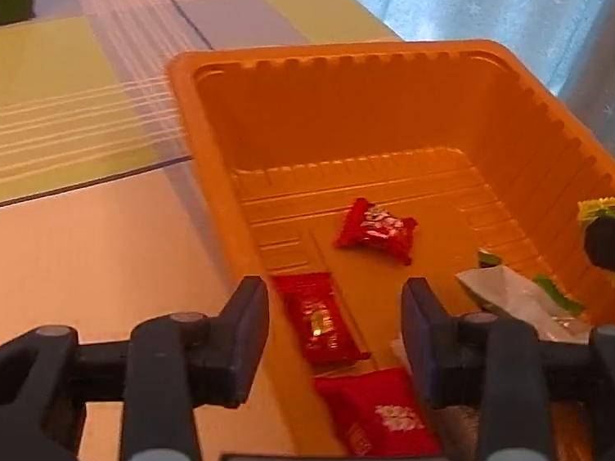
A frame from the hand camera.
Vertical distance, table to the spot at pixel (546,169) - 39 millimeters.
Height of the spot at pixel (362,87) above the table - 46 millimeters.
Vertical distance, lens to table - 239 millimeters.
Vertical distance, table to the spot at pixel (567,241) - 21 millimeters.
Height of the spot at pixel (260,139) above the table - 22 millimeters.
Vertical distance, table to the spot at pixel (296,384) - 65 millimeters.
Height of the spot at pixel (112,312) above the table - 0 millimeters.
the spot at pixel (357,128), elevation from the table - 22 millimeters.
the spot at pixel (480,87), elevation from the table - 44 millimeters.
